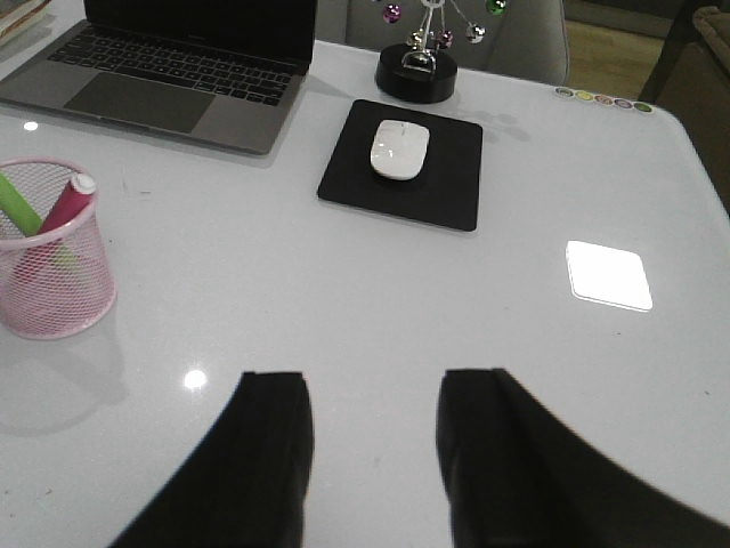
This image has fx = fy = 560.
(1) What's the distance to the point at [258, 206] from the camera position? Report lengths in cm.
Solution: The point at [258, 206] sits about 54.1 cm away.
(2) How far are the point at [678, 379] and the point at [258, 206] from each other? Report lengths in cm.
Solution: Close to 39.4 cm.
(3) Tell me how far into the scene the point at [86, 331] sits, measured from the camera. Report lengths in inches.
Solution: Maybe 16.5 in.
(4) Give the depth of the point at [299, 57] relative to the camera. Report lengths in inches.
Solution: Somewhere near 28.8 in.
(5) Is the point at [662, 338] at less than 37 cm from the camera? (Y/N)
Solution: N.
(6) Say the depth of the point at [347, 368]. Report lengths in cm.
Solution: I'd say 42.5 cm.
